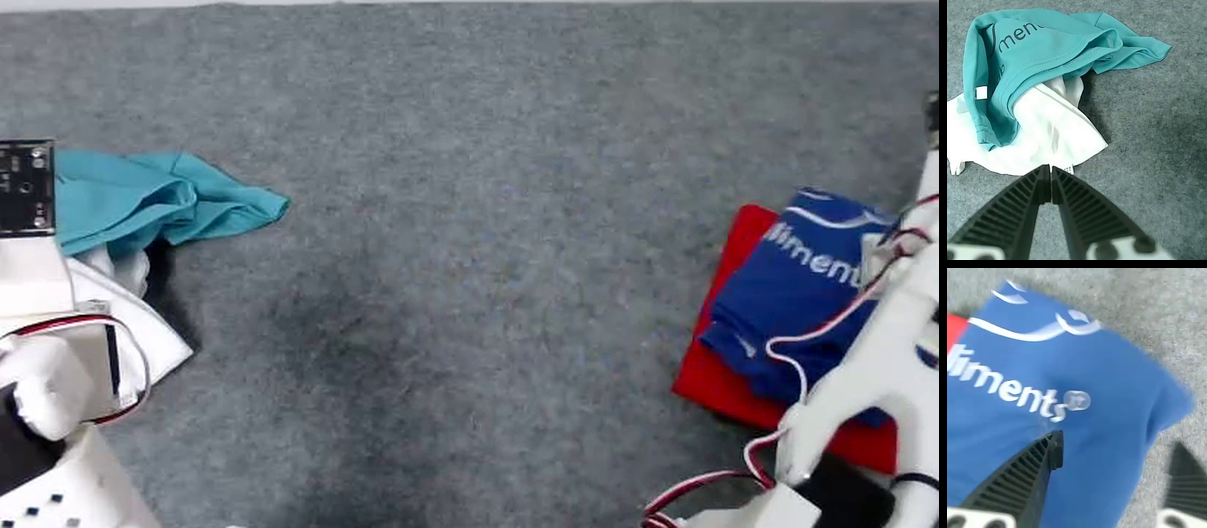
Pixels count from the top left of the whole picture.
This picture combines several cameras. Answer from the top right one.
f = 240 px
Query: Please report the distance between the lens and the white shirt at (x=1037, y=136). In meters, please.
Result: 0.262 meters
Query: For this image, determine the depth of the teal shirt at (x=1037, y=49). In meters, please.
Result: 0.255 meters
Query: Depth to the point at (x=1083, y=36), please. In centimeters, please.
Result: 25.9 centimeters
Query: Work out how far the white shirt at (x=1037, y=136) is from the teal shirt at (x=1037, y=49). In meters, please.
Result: 0.092 meters
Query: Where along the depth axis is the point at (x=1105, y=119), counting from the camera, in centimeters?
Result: 30.7 centimeters
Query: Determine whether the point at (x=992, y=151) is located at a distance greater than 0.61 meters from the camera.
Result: no
